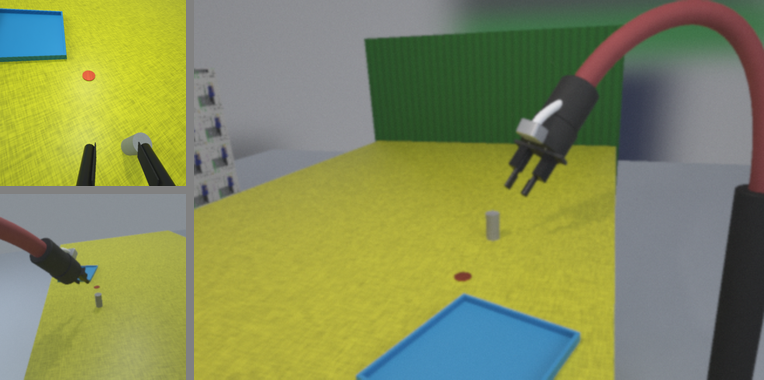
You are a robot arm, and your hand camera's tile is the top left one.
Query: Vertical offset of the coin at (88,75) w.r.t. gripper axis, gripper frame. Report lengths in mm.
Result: up by 44 mm
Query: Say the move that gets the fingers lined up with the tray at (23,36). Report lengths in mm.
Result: left by 186 mm; up by 128 mm
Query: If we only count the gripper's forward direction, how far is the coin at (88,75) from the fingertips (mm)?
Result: about 154 mm
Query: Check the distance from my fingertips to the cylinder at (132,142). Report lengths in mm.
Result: about 55 mm
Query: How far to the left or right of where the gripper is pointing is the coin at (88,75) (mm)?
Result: left by 36 mm
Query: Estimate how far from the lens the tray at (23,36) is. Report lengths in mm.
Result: about 250 mm
